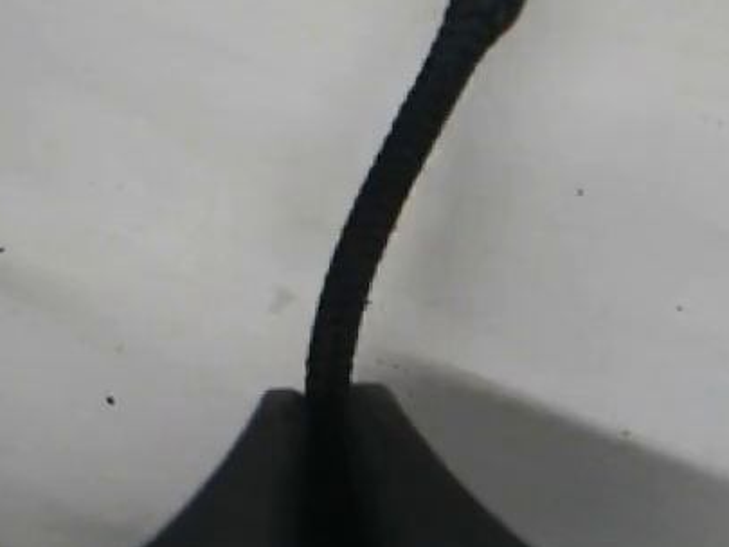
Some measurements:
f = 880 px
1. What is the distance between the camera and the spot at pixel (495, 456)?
15.0 centimeters.
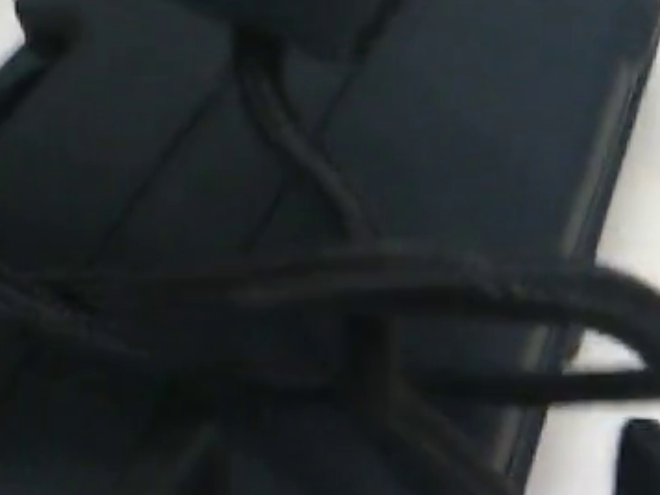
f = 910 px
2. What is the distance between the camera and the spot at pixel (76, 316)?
21.4 centimeters.
